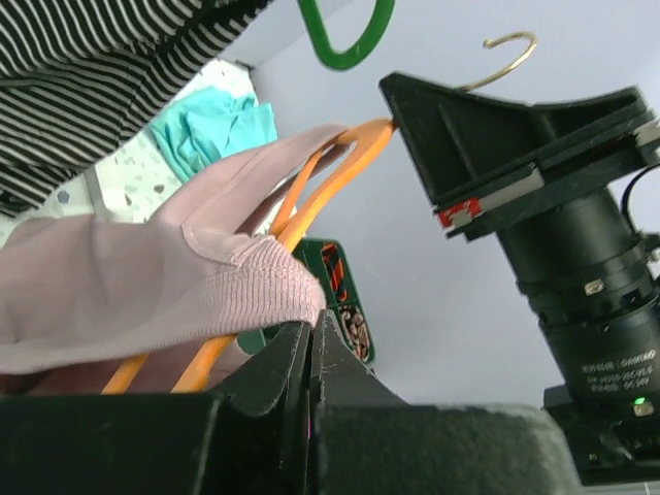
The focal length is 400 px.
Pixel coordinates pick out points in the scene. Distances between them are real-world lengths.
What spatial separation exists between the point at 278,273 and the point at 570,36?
76.2 cm

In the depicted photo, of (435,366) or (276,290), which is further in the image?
(435,366)

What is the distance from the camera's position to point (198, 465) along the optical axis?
3.1 centimetres

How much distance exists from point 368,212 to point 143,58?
0.569 m

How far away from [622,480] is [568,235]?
142mm

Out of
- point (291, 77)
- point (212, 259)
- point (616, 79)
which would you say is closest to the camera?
point (212, 259)

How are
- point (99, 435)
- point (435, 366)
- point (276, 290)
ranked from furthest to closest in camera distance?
point (435, 366) → point (276, 290) → point (99, 435)

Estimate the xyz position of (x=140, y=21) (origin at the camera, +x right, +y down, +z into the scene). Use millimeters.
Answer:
(-134, -157, 272)

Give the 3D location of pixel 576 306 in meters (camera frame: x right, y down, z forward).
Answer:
(0.114, 0.026, 0.188)

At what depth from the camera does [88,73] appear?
0.341 m

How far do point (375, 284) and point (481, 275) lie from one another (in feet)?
0.698

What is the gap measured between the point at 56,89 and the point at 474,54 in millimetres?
669

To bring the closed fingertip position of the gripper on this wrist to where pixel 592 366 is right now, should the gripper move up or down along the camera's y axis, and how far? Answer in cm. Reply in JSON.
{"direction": "down", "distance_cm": 3.1}

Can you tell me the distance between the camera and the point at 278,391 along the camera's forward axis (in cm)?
7.7

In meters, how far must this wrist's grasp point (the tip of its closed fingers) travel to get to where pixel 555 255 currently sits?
0.120

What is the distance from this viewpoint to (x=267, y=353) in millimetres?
99

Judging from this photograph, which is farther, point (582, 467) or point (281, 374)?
point (582, 467)

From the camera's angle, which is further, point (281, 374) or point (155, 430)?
point (281, 374)

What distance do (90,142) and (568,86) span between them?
0.717 m

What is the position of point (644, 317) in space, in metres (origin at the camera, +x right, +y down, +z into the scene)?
(0.139, 0.030, 0.179)

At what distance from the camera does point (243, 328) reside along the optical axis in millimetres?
137

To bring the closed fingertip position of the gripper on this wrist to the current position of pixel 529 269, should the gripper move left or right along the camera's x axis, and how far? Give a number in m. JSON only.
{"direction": "right", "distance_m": 0.105}

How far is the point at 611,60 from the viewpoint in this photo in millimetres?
648

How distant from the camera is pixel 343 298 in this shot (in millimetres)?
760

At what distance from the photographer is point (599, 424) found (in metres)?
0.211

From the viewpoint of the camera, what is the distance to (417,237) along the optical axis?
80.8 cm

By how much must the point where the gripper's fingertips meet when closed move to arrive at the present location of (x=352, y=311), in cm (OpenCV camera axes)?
(3.7, 9.0, 60.3)
